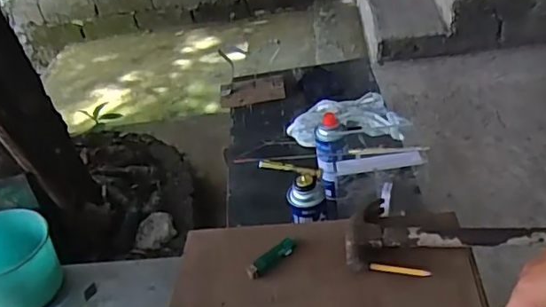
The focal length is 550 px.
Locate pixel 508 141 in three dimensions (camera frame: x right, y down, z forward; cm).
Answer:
(91.8, -4.5, 208.6)

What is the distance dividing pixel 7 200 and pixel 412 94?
62.74 inches

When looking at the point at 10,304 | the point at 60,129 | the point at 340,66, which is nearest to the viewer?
the point at 10,304

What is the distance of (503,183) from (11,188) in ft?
5.167

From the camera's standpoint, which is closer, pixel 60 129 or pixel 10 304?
pixel 10 304

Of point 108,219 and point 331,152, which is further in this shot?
point 108,219

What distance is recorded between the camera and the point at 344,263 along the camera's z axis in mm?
780

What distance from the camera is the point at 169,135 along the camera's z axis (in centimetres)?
228.5

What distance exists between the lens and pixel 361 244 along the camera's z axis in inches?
30.83

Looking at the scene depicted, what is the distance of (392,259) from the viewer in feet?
2.549

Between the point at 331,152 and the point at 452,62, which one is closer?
the point at 331,152

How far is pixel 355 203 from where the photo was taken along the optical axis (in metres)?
0.930

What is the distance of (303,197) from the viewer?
954mm

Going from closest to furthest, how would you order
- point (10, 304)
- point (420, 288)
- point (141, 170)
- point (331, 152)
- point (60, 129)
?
point (420, 288), point (10, 304), point (331, 152), point (60, 129), point (141, 170)

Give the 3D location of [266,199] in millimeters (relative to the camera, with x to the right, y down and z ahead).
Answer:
(-11, 96, 1204)

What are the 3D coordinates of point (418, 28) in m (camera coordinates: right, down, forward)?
(0.736, -0.627, 2.700)

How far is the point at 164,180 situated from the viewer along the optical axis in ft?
6.642

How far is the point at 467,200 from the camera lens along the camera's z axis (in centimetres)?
188.6

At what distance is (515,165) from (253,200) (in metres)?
1.229

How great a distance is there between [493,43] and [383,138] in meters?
1.595

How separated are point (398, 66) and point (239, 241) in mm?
1942

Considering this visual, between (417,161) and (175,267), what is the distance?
1.350 feet

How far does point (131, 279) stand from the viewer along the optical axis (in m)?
0.860
